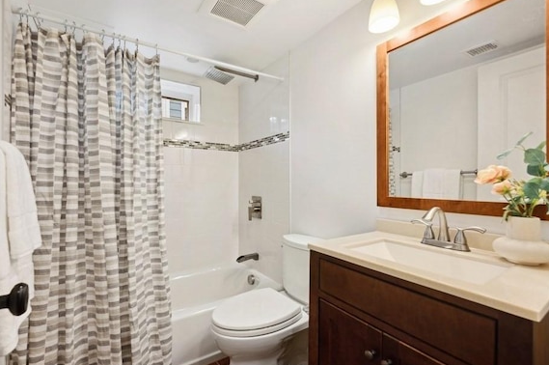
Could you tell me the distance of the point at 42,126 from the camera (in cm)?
123

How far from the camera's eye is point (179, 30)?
1698 mm

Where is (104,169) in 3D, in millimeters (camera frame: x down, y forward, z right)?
(-71, 1333, -927)

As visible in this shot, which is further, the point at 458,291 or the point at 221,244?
the point at 221,244

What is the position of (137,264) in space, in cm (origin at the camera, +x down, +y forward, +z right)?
(48, 144, -81)

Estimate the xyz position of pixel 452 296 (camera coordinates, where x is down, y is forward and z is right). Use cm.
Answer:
(28, 66, 44)

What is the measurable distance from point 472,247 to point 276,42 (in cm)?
173

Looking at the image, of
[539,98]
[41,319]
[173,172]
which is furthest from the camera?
[173,172]

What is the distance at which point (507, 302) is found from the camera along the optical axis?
1.88 feet

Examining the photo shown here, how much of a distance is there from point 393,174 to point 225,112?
1799mm

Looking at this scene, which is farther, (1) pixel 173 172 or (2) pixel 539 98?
(1) pixel 173 172

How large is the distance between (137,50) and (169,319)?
166 centimetres

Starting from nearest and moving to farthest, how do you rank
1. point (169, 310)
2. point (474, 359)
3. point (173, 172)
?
point (474, 359), point (169, 310), point (173, 172)

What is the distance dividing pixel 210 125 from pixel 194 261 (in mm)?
1324

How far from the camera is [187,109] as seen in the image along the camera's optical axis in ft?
8.00

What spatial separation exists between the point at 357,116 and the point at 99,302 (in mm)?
1763

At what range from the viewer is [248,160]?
2513mm

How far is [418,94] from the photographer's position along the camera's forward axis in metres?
1.28

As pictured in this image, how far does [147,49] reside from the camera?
193 cm

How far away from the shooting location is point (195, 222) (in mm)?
2397

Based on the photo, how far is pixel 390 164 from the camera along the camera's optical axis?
4.44 feet

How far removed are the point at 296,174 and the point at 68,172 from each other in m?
1.41

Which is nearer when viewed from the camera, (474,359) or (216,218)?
(474,359)
